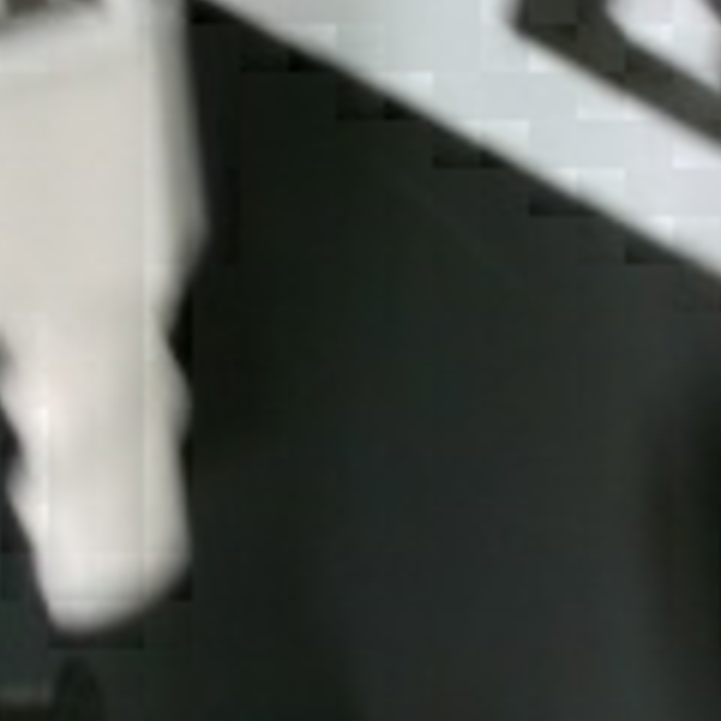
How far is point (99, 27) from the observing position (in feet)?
0.442

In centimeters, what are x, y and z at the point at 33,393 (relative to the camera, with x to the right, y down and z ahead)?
(-4.7, 0.2, 14.2)

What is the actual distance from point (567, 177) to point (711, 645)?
0.057 m

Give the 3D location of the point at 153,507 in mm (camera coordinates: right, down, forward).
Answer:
(-31, 12, 146)

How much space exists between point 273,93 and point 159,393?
0.034 m

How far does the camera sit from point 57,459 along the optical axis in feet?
0.469

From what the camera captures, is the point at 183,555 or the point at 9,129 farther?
the point at 183,555

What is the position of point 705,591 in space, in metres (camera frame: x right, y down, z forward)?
(0.064, 0.024, 0.172)

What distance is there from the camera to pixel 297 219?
161 millimetres

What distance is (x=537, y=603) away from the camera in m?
0.172

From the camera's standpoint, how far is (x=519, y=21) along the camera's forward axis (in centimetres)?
15.7

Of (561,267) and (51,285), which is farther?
(561,267)

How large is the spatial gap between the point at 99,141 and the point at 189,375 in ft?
0.110

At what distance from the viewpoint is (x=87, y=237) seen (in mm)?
139

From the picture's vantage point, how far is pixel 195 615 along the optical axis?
17.0 cm

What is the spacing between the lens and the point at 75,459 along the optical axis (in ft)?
0.469

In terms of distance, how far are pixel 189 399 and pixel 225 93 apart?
1.18 inches

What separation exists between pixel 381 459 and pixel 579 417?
0.117ft

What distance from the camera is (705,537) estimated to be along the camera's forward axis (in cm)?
17.0

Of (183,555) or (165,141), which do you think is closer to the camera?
(165,141)
